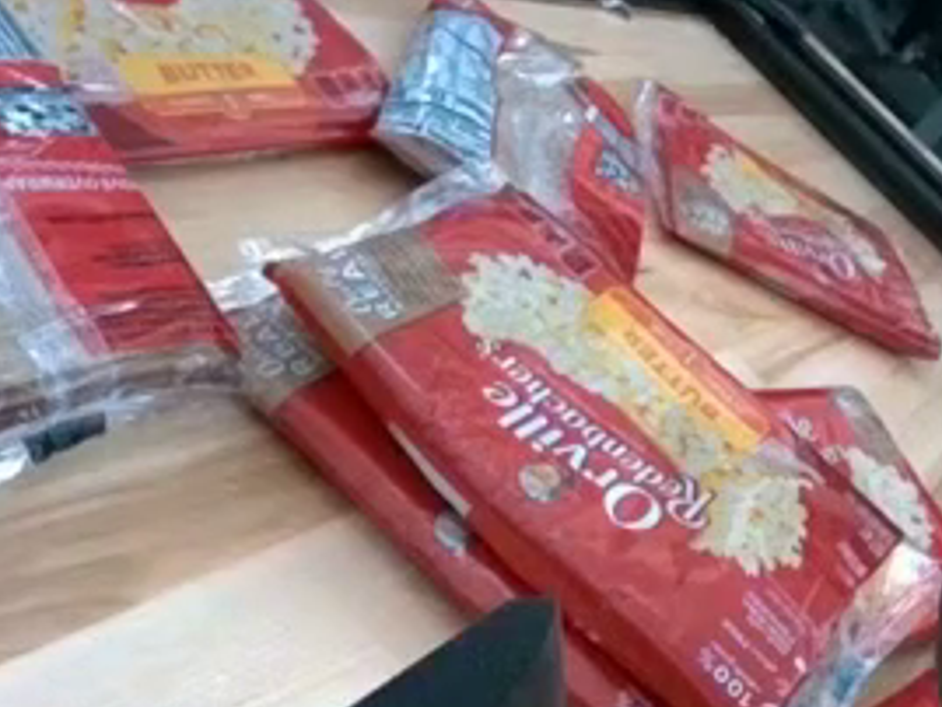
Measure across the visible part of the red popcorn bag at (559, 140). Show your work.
Actual size ≈ 10.8 cm
Opposite edges: (404, 60), (643, 184)
Size in pixels = √((643 - 404)² + (184 - 60)²) = 269 px
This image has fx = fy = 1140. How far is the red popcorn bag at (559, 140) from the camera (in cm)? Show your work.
Distance = focal length × actual size / size in pixels = 1140 × 10.8 / 269 = 45.8 cm
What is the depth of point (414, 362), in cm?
27.3
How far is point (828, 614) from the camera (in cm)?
30.6
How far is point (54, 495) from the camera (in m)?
0.232
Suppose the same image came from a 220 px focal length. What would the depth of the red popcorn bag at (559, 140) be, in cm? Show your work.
Distance = focal length × actual size / size in pixels = 220 × 10.8 / 269 = 8.8 cm
